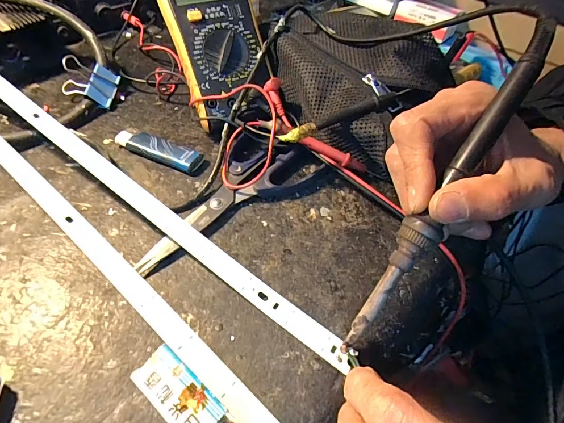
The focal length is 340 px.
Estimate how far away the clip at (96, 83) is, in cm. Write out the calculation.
Edges: (62, 63), (120, 84)
Actual size ≈ 6.5 cm
Size in pixels = √((120 − 62)² + (84 − 63)²) = 62 px
Distance from the camera = focal length × actual size / size in pixels = 340 × 6.5 / 62 = 35.6 cm
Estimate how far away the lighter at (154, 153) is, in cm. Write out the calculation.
Edges: (118, 133), (201, 166)
Actual size ≈ 8.0 cm
Size in pixels = √((201 − 118)² + (166 − 133)²) = 89 px
Distance from the camera = focal length × actual size / size in pixels = 340 × 8.0 / 89 = 30.6 cm
